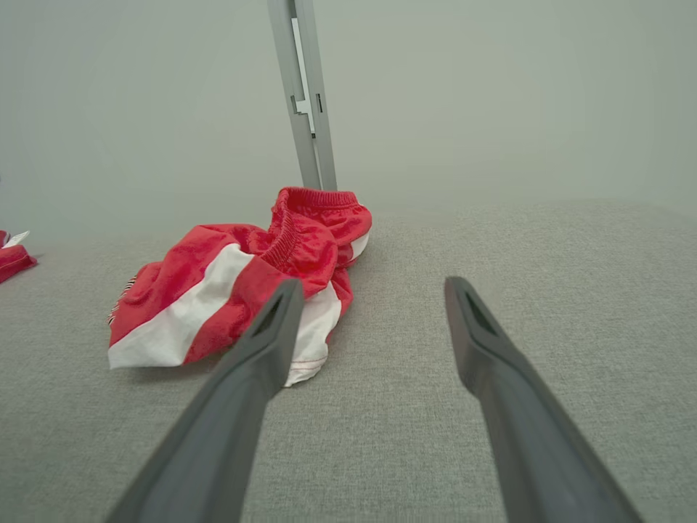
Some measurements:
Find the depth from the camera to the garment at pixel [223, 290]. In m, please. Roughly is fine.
0.25 m
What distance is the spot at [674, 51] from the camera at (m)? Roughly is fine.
0.60 m
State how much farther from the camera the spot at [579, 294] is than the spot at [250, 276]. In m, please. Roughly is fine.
0.05 m
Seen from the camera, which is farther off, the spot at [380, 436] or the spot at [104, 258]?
the spot at [104, 258]
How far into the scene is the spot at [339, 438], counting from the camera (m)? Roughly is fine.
0.21 m
